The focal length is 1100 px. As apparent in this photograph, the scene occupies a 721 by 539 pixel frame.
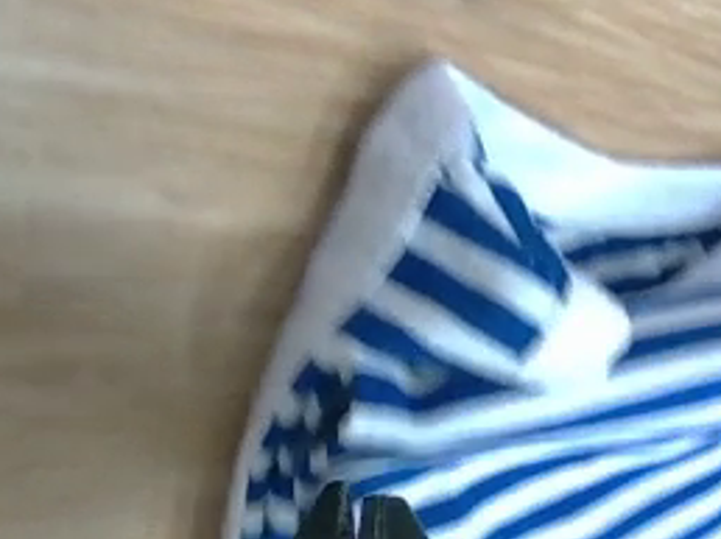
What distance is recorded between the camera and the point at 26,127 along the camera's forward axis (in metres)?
0.12

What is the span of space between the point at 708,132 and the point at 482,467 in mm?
79

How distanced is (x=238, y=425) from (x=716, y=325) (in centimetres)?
9.4

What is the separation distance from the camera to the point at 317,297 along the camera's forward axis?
149mm

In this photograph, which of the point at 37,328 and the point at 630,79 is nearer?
the point at 37,328

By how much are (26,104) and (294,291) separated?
48mm

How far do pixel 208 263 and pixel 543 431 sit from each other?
62mm

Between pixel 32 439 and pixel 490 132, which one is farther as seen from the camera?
pixel 490 132

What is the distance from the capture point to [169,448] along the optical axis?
145mm

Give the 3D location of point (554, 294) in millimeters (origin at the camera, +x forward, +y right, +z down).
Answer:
(149, 26, 4)

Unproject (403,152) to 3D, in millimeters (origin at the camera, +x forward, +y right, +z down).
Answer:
(145, 6, -15)

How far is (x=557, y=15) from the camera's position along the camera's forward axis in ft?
0.54

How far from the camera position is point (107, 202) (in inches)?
4.94

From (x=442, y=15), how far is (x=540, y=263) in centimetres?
3.6

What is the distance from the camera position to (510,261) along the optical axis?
146mm

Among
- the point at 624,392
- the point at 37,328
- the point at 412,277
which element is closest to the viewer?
the point at 37,328

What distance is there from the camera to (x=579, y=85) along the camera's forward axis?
0.18 meters

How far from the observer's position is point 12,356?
0.12 m

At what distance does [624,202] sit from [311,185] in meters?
0.07

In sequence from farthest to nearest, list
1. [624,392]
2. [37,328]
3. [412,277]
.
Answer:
[624,392] > [412,277] > [37,328]

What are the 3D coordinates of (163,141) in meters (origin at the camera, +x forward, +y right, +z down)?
(0.127, -0.022, -0.014)

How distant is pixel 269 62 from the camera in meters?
0.13
